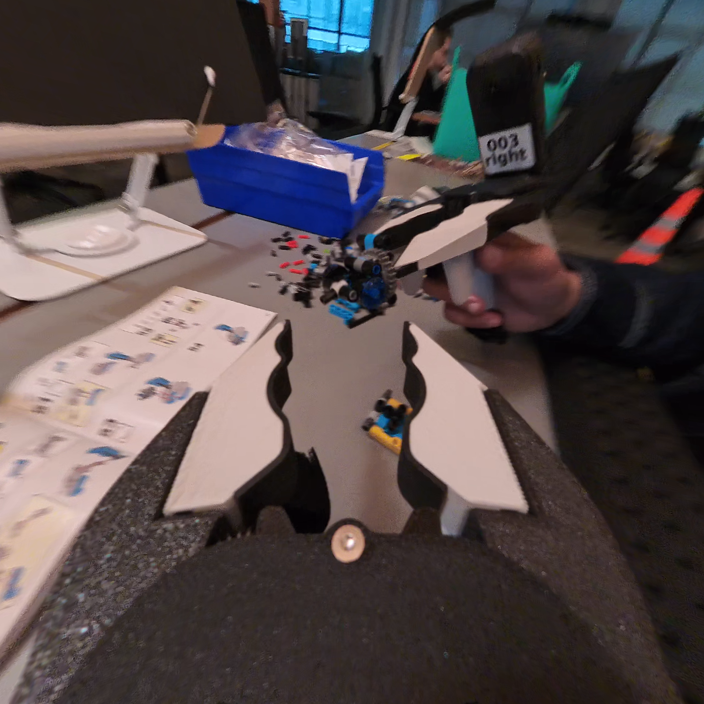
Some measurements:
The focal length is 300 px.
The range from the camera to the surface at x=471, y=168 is 100.6 cm.
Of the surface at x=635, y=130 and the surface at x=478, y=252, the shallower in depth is the surface at x=478, y=252.
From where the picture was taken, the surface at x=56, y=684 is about 4.0 cm away.
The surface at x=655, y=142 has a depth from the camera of 346.3 cm.
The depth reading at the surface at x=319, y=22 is 457.0 cm.
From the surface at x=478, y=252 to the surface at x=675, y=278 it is 23.9 cm.
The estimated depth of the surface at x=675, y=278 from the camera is 28.4 cm.
